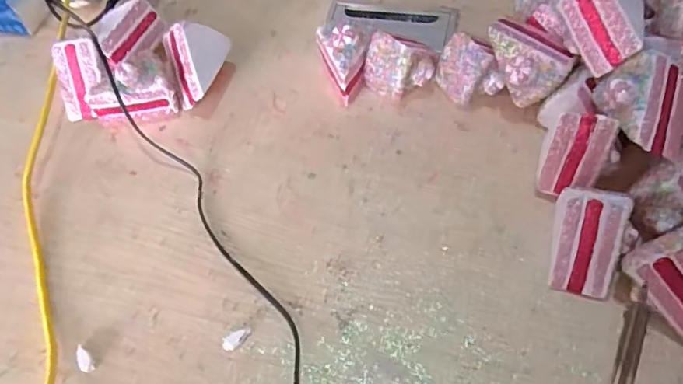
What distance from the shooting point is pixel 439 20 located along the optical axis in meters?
0.654

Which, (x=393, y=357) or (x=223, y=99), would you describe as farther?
(x=223, y=99)

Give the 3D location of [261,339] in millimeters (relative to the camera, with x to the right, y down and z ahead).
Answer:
(-69, 127, 464)

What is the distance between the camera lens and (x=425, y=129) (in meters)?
0.573

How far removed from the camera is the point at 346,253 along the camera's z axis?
507 mm

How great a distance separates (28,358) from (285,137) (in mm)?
317

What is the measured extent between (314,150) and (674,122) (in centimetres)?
33.3

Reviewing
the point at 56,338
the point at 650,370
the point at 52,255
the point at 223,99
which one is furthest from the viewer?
the point at 223,99

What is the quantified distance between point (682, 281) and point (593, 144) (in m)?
0.130

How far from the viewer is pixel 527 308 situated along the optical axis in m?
0.468

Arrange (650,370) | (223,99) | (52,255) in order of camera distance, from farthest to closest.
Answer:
(223,99)
(52,255)
(650,370)

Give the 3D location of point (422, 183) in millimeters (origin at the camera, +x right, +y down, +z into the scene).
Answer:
(80, -8, 537)

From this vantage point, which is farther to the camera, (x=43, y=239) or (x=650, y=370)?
(x=43, y=239)

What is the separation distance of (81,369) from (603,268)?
1.475ft

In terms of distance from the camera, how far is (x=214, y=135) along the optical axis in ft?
1.942

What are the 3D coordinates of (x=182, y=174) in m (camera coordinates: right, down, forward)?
(-0.166, -0.018, 0.560)

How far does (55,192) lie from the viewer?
56.7cm

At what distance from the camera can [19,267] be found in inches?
20.32

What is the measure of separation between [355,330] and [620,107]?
0.297 meters

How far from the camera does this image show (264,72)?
0.636 meters

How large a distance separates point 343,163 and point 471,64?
0.544 ft

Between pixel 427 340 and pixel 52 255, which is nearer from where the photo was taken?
pixel 427 340

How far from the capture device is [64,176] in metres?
0.579
